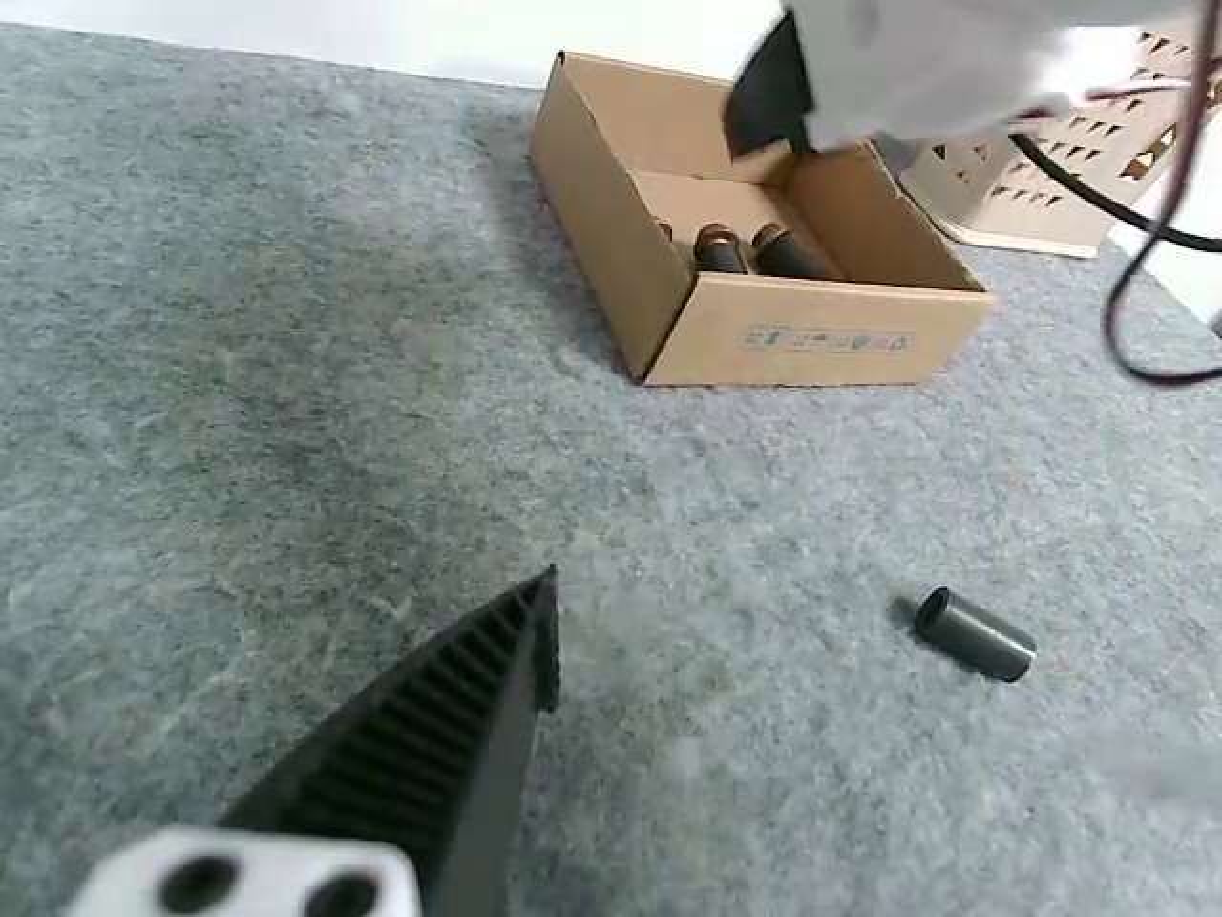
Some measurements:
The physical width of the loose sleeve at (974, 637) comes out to 0.7 in.
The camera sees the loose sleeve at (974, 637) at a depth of 11.0 in.
